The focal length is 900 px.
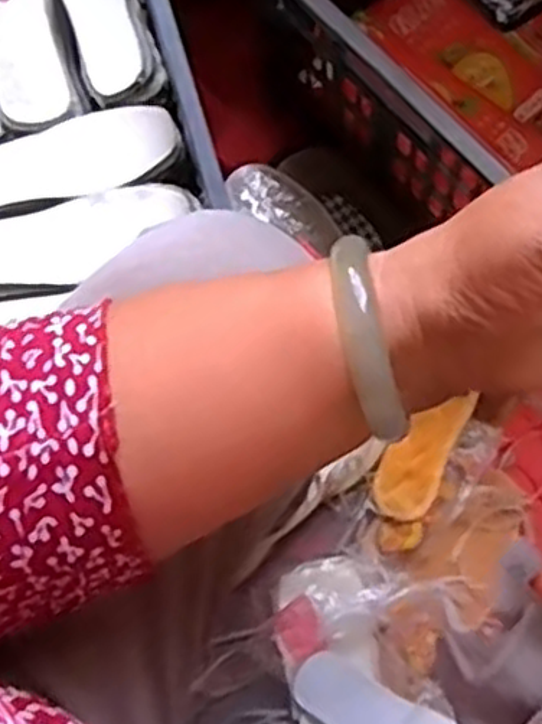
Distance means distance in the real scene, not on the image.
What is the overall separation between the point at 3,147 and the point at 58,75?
80 mm

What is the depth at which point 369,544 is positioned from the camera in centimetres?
81.3

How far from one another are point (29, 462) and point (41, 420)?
0.014 meters

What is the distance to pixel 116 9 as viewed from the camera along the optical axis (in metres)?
0.719

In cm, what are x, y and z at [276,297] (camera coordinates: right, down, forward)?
(0.2, -2.4, 31.6)

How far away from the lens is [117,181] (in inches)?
27.19

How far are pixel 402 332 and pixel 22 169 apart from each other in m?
0.483

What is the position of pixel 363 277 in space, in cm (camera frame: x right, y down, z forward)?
(3.3, -3.1, 31.8)

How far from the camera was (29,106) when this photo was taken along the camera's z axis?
71.1 cm

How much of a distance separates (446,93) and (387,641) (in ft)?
1.640

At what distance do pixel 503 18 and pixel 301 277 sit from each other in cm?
43.2

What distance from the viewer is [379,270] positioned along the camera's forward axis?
316mm

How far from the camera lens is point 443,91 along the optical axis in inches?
33.65

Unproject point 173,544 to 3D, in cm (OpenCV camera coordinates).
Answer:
(-3.5, 6.5, 35.1)

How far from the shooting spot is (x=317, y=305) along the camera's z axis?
309 millimetres

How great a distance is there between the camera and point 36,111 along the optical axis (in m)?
0.712

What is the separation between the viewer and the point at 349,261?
0.319 m
